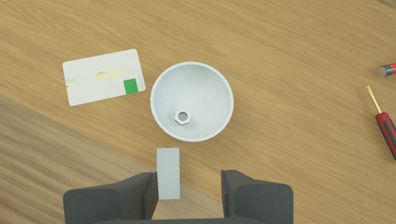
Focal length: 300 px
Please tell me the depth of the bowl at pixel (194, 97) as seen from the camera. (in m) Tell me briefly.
The range from the camera to the bowl at pixel (194, 97) is 0.349 metres.

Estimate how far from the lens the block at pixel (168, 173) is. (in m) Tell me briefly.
In camera coordinates, the block at pixel (168, 173) has a depth of 0.309 metres.

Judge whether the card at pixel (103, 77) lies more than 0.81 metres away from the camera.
No

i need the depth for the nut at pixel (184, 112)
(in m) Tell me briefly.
The depth of the nut at pixel (184, 112) is 0.336 metres.

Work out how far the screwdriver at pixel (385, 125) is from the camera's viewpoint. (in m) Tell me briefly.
In this image, the depth of the screwdriver at pixel (385, 125) is roughly 0.356 metres.

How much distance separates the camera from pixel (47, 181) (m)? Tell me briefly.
The camera sees pixel (47, 181) at a depth of 0.313 metres.

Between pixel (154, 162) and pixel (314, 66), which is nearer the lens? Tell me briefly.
Between pixel (314, 66) and pixel (154, 162), the one more in the foreground is pixel (154, 162).

